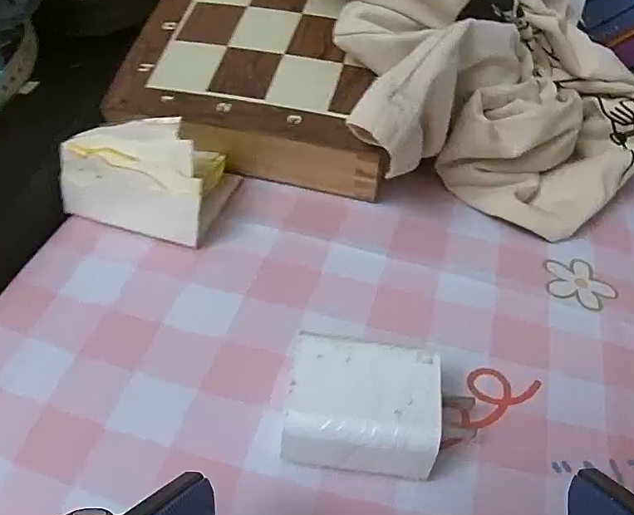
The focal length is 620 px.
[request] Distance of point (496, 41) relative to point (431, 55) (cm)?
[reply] approximately 5.5 cm
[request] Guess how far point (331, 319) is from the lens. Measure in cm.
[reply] approximately 25.7 cm
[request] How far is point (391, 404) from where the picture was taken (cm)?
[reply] approximately 19.3 cm
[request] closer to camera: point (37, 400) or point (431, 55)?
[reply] point (37, 400)
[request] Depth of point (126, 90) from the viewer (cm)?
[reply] approximately 30.2 cm
